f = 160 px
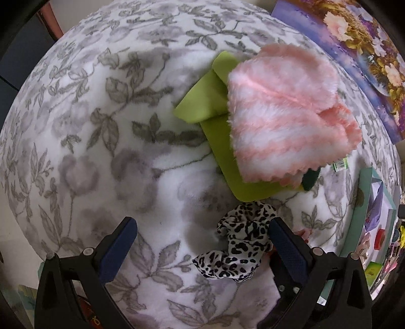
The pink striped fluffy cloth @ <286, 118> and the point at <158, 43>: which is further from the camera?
point at <158, 43>
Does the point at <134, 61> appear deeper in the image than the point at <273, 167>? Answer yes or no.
yes
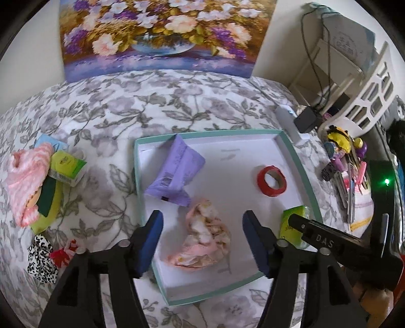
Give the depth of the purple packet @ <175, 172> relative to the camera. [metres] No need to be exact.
0.19
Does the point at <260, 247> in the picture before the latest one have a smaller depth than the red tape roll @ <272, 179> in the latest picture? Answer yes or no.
yes
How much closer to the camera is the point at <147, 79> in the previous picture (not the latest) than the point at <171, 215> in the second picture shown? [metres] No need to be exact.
0.06
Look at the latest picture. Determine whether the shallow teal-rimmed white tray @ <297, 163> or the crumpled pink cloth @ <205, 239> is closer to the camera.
crumpled pink cloth
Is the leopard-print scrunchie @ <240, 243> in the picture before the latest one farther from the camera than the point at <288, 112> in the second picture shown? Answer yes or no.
no
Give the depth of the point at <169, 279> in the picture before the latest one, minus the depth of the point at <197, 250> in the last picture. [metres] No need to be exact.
-0.03
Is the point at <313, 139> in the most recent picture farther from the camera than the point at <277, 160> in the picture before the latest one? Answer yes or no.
yes
